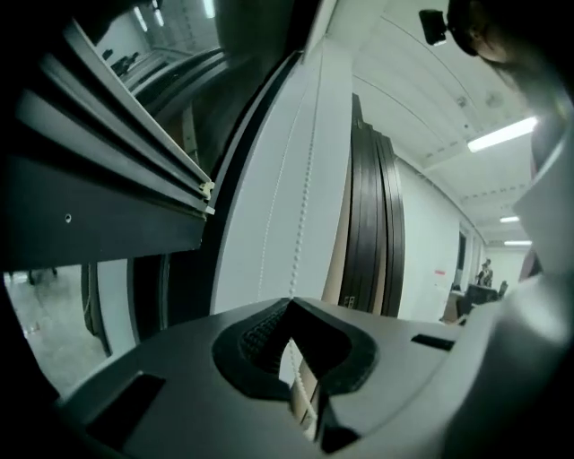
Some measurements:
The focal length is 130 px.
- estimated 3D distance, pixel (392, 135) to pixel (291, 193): 90.1 in.
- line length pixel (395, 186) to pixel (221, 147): 30.5 in.
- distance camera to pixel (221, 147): 8.5 in.
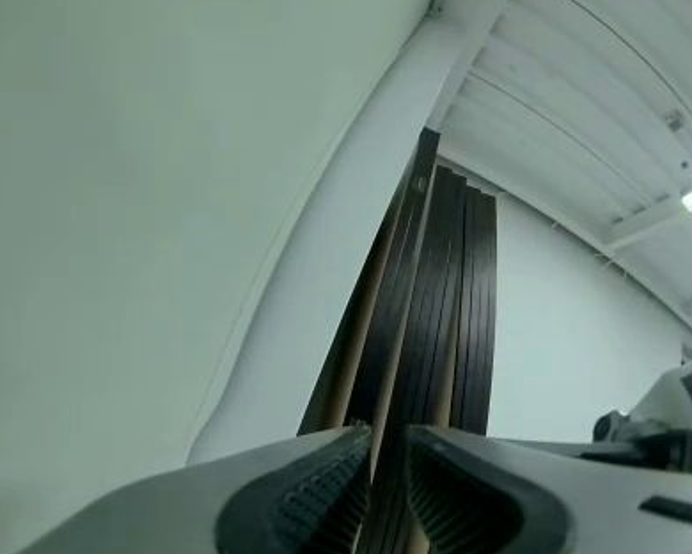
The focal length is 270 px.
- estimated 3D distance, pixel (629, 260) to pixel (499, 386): 78.8 in.
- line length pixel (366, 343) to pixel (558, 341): 76.4 in.
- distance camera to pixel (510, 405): 58.5 in.
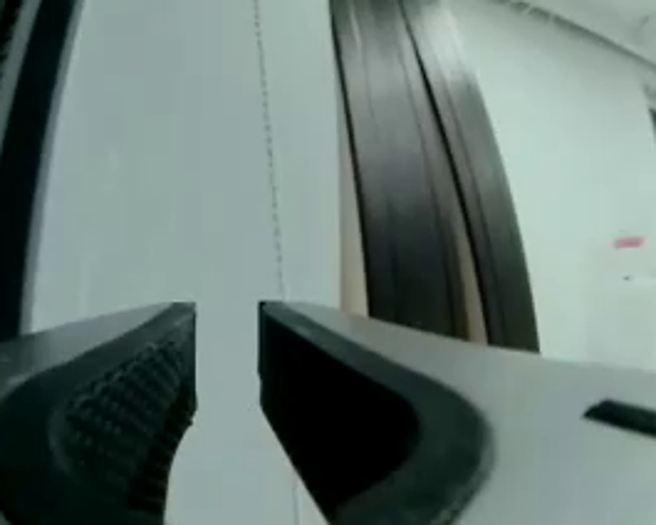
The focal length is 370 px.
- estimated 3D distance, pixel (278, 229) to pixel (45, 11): 10.4 in.
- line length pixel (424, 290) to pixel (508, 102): 76.7 in.
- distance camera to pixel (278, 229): 12.6 in.
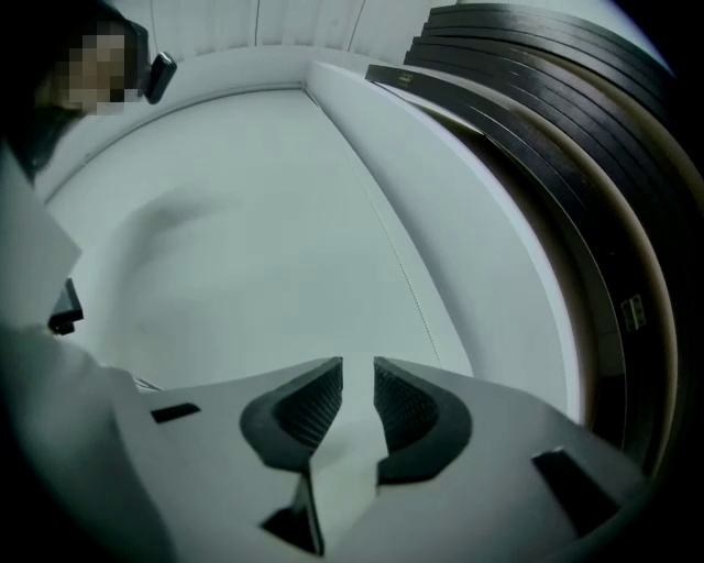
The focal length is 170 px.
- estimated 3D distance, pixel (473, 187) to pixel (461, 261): 5.4 in.
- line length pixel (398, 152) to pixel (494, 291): 14.6 in.
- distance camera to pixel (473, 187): 8.8 in.
